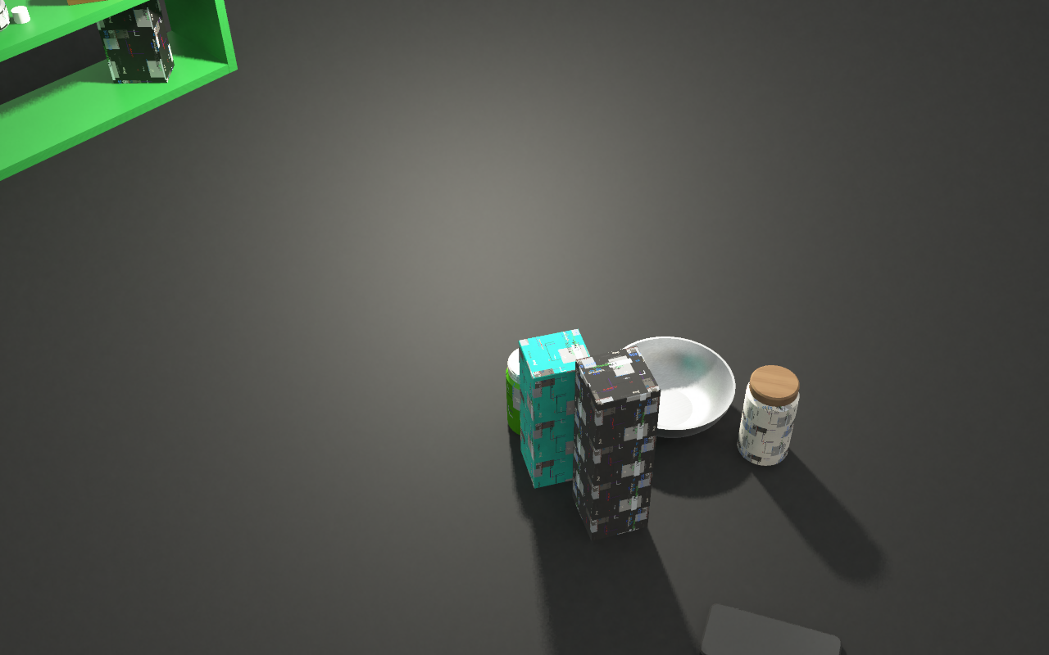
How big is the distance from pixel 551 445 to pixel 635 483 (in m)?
0.117

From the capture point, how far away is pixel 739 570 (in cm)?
134.0

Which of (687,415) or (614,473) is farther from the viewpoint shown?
(687,415)

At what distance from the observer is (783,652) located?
1.253 meters

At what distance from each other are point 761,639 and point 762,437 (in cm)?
25.1

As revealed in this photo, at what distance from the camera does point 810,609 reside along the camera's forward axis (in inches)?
51.22

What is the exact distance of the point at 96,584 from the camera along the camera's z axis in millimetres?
1336

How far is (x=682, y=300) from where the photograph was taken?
1.675 m

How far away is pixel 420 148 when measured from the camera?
1.956 metres

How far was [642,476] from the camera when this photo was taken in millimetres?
1317

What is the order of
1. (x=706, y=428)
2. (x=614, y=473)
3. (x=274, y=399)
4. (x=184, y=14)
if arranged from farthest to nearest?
(x=184, y=14), (x=274, y=399), (x=706, y=428), (x=614, y=473)

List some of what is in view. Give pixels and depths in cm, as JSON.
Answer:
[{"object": "jar", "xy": [769, 415], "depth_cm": 138.3}, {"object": "box", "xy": [548, 404], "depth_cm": 133.3}]

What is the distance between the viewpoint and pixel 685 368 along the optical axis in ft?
5.083

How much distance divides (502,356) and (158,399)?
456 millimetres

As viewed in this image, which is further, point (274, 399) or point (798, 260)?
point (798, 260)

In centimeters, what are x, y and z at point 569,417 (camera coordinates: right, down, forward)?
(5.1, 10.4, 135.8)

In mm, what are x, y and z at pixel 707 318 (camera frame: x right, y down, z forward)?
(256, -12, 1646)

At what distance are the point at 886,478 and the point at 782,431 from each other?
0.149 m
